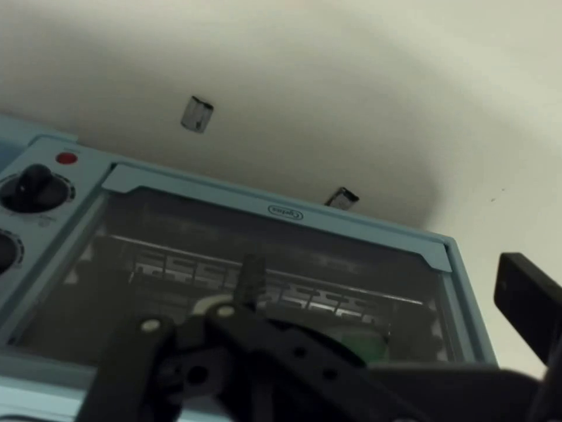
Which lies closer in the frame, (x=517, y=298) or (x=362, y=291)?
(x=517, y=298)

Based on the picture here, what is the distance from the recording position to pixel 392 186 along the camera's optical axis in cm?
35.1

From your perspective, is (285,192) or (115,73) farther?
(285,192)

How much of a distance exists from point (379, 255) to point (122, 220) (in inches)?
7.11

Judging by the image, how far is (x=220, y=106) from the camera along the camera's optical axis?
0.320 meters

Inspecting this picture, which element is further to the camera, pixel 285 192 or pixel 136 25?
pixel 285 192

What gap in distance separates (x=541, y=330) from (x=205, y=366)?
10.1 cm

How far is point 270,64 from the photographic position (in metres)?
0.295

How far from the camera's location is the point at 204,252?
0.287m

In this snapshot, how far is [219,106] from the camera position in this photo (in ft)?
1.051

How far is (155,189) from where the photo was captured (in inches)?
12.05

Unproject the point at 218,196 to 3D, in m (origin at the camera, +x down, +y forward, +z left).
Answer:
(-0.011, 0.316, 0.046)

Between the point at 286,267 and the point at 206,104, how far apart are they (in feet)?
0.441

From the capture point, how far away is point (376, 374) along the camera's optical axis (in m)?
0.092

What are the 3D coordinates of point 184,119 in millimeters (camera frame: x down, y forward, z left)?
(-70, 330, 73)

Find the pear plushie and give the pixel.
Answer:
(369,346)

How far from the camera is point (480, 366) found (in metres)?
0.097

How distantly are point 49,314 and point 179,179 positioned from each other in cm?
12.6
